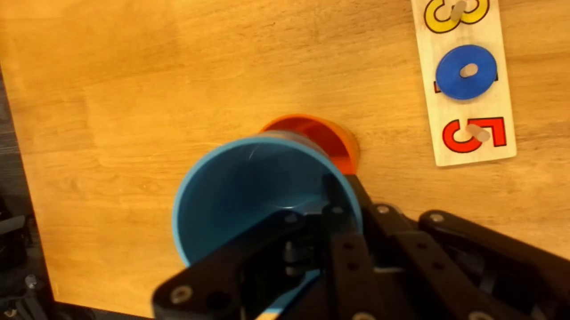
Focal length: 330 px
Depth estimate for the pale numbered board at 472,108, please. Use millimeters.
239 millimeters
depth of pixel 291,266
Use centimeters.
12.1 centimeters
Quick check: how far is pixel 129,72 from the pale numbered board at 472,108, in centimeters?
33.8 centimeters
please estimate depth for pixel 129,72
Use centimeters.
36.1 centimeters
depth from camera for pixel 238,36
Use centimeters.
30.5 centimeters
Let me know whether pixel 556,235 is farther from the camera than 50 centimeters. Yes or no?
No
